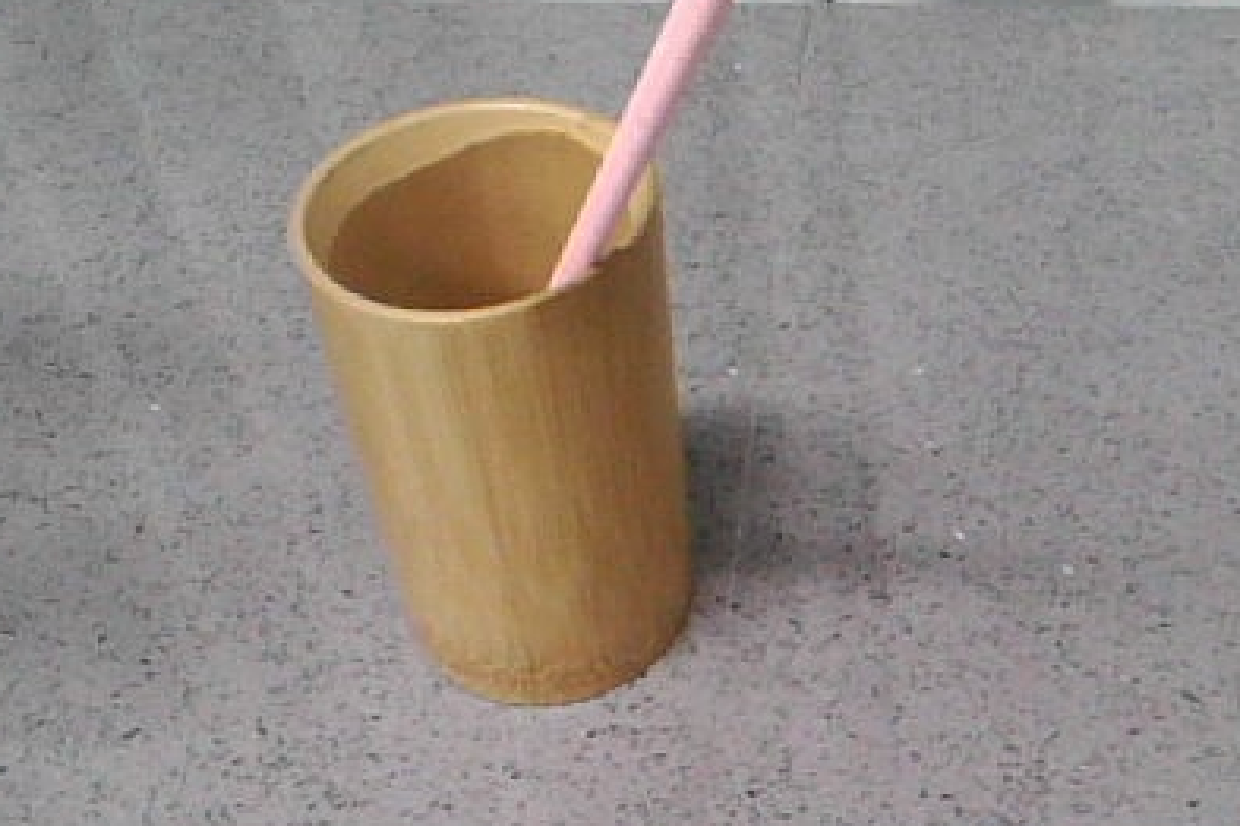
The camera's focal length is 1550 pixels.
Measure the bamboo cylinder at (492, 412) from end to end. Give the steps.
Physical size ~ 14.7 cm
Edges: (465, 102), (518, 701)
Size in the image = sqrt((518 - 465)**2 + (701 - 102)**2) = 601 px
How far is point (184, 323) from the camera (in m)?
0.52
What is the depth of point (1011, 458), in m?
0.46
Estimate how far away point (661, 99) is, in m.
0.27
